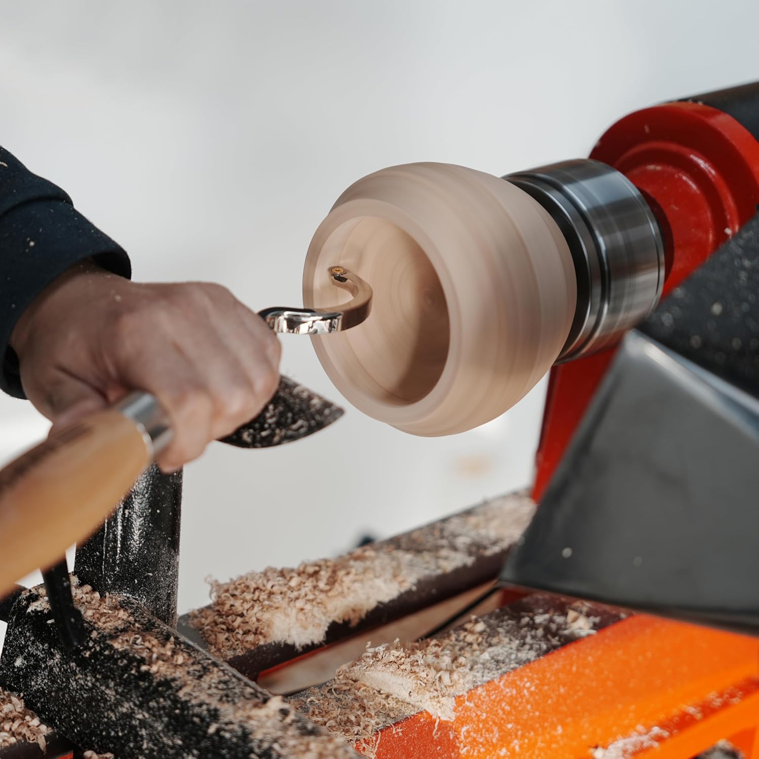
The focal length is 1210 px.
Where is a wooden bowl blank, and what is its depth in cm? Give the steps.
Location: (441, 295)
Endpoints: (430, 163), (453, 432)
Size in the image = sqrt((453 - 430)**2 + (432 - 163)**2) = 270 px
True size ~ 12.2 cm
Depth = focal length * true size / size in the image = 1210 * 12.2 / 270 = 54.7 cm
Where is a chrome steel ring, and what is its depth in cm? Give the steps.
Location: (602, 247)
Endpoints: (578, 159), (625, 331)
Size in the image = sqrt((625 - 578)**2 + (331 - 159)**2) = 178 px
True size ~ 8.8 cm
Depth = focal length * true size / size in the image = 1210 * 8.8 / 178 = 59.8 cm
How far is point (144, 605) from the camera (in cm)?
57.7
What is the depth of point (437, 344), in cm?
58.5
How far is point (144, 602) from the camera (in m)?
0.58
